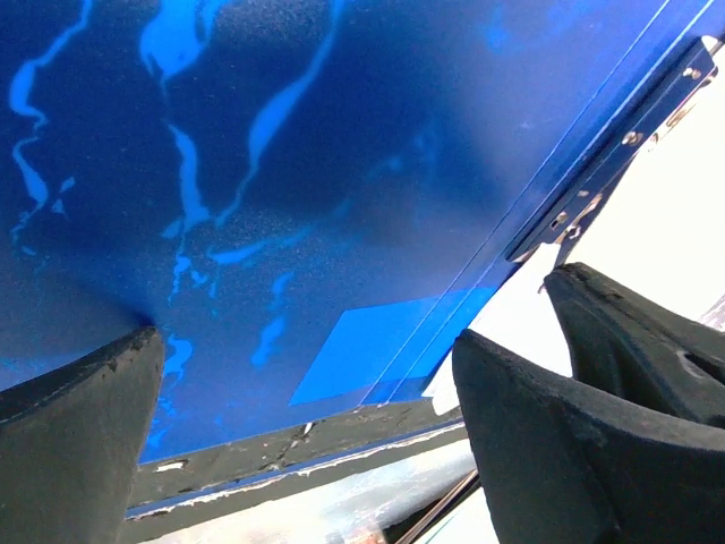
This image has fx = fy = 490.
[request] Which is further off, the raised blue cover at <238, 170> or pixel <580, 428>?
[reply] The raised blue cover at <238, 170>.
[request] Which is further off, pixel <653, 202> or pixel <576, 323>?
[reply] Pixel <653, 202>.
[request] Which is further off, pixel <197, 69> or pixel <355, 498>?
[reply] Pixel <355, 498>.
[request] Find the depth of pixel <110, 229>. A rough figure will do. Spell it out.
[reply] Eleven centimetres.
